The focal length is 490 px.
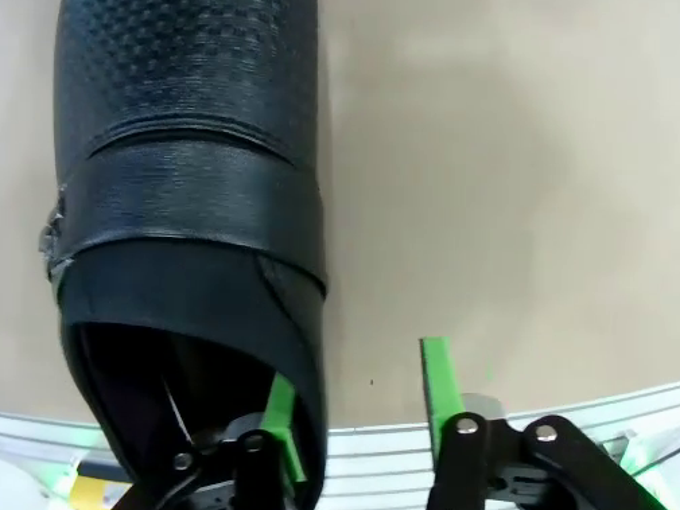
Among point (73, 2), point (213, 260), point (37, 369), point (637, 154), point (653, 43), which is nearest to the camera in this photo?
point (213, 260)

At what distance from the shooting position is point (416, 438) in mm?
431

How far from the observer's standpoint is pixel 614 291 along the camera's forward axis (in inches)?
8.34

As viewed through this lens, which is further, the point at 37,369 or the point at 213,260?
the point at 37,369

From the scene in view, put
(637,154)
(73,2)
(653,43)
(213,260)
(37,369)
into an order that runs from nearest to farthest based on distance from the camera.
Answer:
(213,260) < (73,2) < (653,43) < (637,154) < (37,369)

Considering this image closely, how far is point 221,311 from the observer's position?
3.79 inches

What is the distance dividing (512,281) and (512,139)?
0.209 ft

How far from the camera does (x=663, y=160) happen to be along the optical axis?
0.606ft

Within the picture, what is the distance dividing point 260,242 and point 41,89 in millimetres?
135

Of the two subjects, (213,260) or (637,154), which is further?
(637,154)

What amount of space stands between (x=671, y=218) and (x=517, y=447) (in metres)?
0.166

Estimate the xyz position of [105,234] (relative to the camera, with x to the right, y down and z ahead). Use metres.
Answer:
(-0.051, -0.004, 0.097)

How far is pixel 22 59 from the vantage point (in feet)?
0.514

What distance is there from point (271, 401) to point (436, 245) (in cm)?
10.7

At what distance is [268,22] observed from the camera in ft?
0.376

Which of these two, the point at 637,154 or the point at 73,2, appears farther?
the point at 637,154

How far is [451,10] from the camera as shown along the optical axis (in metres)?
0.159

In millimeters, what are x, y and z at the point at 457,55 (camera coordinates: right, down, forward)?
(43, -73, 166)

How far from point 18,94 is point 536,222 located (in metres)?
0.224

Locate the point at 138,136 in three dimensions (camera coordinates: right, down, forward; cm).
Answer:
(-4.7, -2.7, 10.5)

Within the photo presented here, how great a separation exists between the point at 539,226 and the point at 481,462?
130 millimetres

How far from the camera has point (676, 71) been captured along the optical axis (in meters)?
0.167

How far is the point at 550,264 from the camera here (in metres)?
0.204
